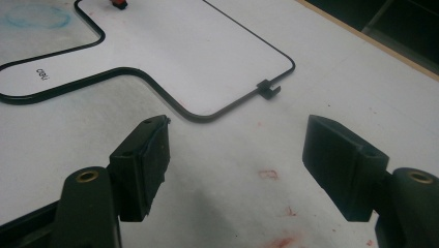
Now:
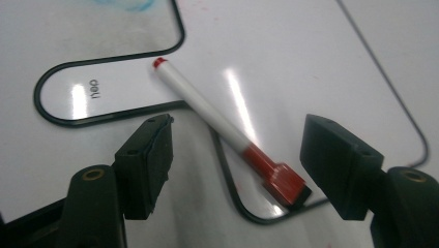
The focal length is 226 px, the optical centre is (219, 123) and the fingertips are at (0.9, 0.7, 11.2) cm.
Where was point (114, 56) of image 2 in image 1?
[50, 53]
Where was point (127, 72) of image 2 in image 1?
[67, 60]
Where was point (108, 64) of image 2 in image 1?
[48, 58]
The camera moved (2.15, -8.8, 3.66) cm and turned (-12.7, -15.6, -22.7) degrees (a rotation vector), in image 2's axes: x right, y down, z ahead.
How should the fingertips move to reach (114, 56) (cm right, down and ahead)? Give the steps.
In image 1: (50, 53)
Lens distortion: small
Without the rotation = (50, 53) rotated by (12.7, 15.6, 22.7) degrees = (163, -41)
Disparity in y = -41 − 56 = -97 px
Pixels from centre = -41 − 123 = -164 px
Depth = (focal length × move down − pixels from centre × move ahead) / disparity = (226 × (-8.8) − (-164) × 3.66) / (-97) = (-1988.8 − (-600.24)) / (-97) = -1388.56 / (-97) = 14.3 cm
Right of the camera = (x − centre x) × depth / focal length = (114 − 219) × 14.3 / 226 = -6.6 cm
Down from the camera = (y − centre y) × depth / focal length = (56 − 123) × 14.3 / 226 = -4.2 cm
From the fingertips = (right, down, depth) − fingertips = (-6.6, -4.2, 14.3) − (0.9, 0.7, 11.2) = (-7.5, -4.9, 3.1) cm
If I closed now, would that point be between the fingertips? no
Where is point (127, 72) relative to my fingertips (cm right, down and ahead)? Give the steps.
In image 1: (67, 60)
Lens distortion: small
Without the rotation = (67, 60) rotated by (12.7, 15.6, 22.7) degrees = (175, -30)
Disparity in y = -30 − 72 = -102 px
Pixels from centre = -30 − 123 = -153 px
Depth = (focal length × move down − pixels from centre × move ahead) / disparity = (226 × (-8.8) − (-153) × 3.66) / (-102) = (-1988.8 − (-559.98)) / (-102) = -1428.82 / (-102) = 14.0 cm
Right of the camera = (x − centre x) × depth / focal length = (127 − 219) × 14.0 / 226 = -5.7 cm
Down from the camera = (y − centre y) × depth / focal length = (72 − 123) × 14.0 / 226 = -3.2 cm
From the fingertips = (right, down, depth) − fingertips = (-5.7, -3.2, 14.0) − (0.9, 0.7, 11.2) = (-6.6, -3.9, 2.8) cm
If I closed now, would that point be between the fingertips? no
